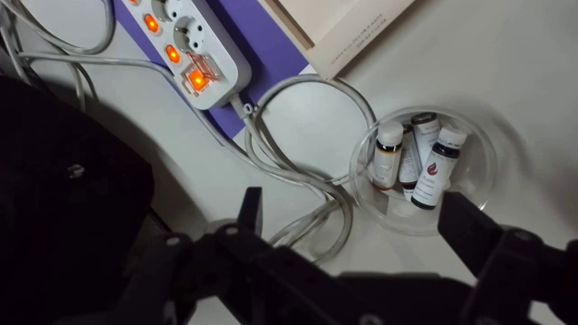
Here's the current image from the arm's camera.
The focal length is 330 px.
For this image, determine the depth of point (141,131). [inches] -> Around 18.7 inches
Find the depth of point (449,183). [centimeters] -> Around 33.5 centimeters
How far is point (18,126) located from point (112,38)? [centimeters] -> Around 16.5 centimeters
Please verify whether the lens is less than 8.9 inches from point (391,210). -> No
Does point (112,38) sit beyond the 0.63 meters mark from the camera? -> No
